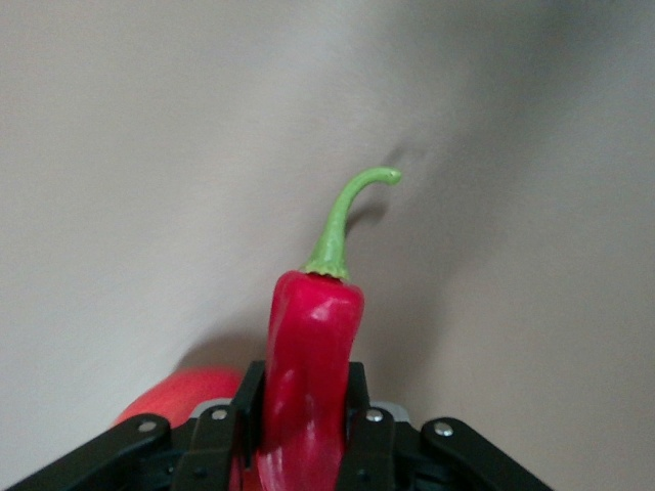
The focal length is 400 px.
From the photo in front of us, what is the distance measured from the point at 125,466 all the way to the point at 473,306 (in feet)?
0.53

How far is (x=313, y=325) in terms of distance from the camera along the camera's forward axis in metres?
0.13

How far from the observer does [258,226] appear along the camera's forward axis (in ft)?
0.65

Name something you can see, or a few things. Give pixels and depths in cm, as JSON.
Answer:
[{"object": "chili", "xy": [308, 380], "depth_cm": 13.2}]

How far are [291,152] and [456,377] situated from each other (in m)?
0.14

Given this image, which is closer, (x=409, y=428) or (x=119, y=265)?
(x=409, y=428)

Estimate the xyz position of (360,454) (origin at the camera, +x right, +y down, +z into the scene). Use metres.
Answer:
(0.007, 0.048, 0.092)

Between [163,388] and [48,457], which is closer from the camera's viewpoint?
[163,388]

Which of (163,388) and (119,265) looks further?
(119,265)

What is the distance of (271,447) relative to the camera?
132 millimetres

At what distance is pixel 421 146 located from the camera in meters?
0.19

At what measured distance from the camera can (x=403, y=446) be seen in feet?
0.36

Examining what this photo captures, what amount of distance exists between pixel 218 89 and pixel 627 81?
0.634ft

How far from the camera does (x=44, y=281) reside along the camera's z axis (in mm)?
207

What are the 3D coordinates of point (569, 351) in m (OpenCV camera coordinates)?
(0.121, 0.051, 0.199)

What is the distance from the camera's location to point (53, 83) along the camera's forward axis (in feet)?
0.64

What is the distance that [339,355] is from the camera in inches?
5.30
